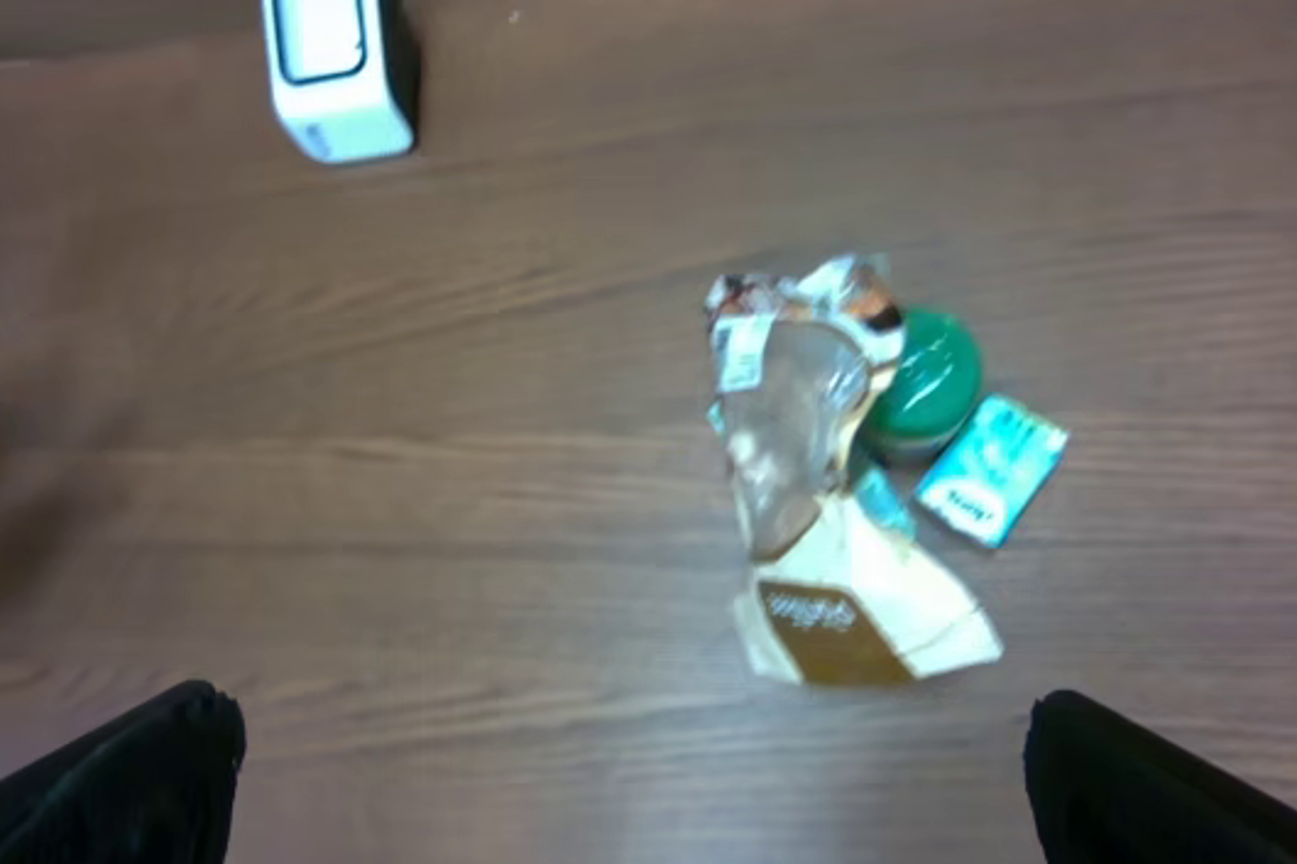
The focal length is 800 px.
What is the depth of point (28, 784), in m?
0.07
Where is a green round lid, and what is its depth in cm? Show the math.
Position in the image: (926, 405)
Edge pixels: (910, 439), (955, 318)
Size in the image = √((955 - 910)² + (439 - 318)²) = 129 px
Actual size ≈ 6.6 cm
Distance = focal length · actual size / size in the image = 800 · 6.6 / 129 = 40.9 cm
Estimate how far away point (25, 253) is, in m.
0.68
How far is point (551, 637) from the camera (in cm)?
49.1
